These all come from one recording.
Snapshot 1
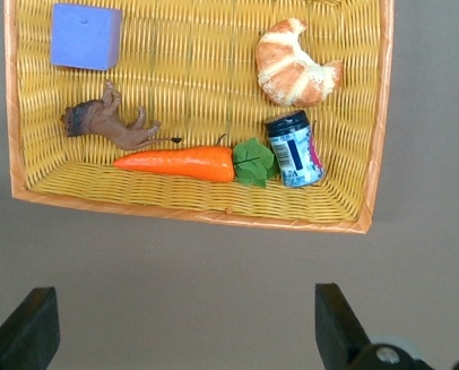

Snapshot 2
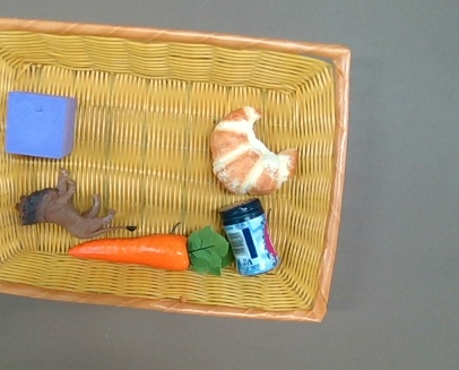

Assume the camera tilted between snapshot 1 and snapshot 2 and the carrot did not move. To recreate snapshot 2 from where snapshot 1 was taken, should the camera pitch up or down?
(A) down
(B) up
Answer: (B) up
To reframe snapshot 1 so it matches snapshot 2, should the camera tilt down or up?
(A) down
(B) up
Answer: (B) up
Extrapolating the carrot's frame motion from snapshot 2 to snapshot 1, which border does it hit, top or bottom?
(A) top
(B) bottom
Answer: (A) top
